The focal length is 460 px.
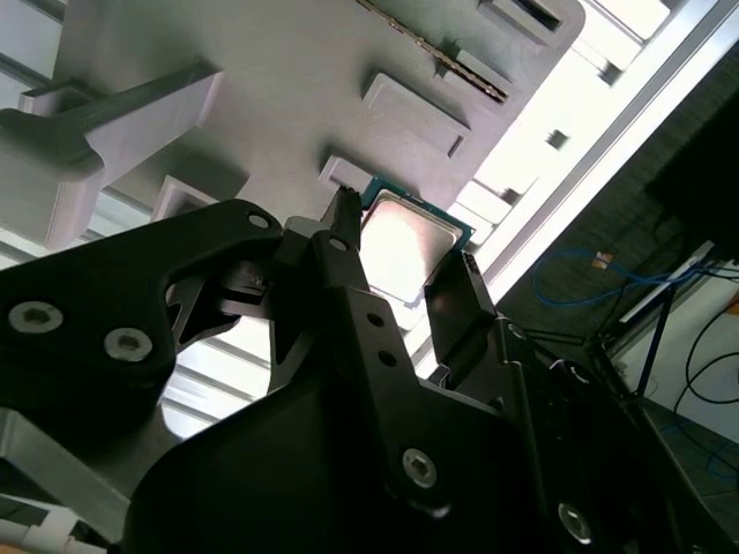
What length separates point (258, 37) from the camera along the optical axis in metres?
0.222

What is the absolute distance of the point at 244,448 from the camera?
6.2 centimetres

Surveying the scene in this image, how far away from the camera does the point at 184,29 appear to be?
0.727 ft

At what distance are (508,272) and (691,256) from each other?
0.904 m

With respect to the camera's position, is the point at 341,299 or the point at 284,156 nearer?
the point at 341,299

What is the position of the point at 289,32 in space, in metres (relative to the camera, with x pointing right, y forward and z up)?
(-0.039, 0.221, 0.118)

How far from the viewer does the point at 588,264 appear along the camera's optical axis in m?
1.255

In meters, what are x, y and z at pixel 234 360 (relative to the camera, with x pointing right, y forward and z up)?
(-0.100, 0.343, -0.065)

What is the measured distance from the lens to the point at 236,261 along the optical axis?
0.101 meters

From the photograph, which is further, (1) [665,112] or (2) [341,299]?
(1) [665,112]

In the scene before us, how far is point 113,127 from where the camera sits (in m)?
0.144

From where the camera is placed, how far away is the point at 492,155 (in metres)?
0.257

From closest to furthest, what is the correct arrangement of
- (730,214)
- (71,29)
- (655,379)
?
(71,29)
(730,214)
(655,379)

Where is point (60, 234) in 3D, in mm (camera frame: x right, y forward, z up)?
(-86, 126, 11)

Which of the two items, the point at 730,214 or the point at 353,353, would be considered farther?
the point at 730,214

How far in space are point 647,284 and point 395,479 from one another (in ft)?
4.633

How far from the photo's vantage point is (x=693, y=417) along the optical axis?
1388 millimetres

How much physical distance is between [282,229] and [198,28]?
0.166 meters

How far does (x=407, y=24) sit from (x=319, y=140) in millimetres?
72

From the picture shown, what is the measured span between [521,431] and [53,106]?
0.251 metres

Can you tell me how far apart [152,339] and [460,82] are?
0.625ft

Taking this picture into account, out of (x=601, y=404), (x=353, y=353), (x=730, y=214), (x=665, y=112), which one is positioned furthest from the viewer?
(x=730, y=214)

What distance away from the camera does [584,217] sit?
1.184 m
